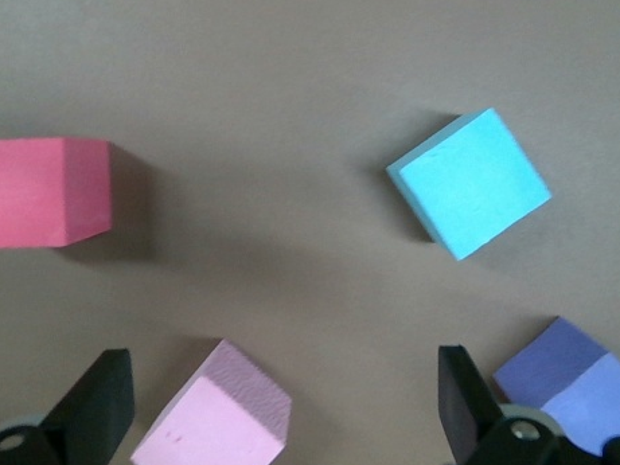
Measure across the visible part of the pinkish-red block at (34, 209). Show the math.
True size ≈ 5.8 cm
Opposite edges: (33, 139), (36, 247)
Apparent size = √((36 − 33)² + (247 − 139)²) = 108 px
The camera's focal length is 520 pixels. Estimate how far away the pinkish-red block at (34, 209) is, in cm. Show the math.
Distance from the camera = focal length × true size / apparent size = 520 × 5.8 / 108 = 27.9 cm
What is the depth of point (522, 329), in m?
0.34
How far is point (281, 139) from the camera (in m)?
0.34
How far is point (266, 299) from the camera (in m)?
0.34
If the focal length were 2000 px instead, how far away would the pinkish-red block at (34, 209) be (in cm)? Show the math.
Distance from the camera = focal length × true size / apparent size = 2000 × 5.8 / 108 = 107.4 cm
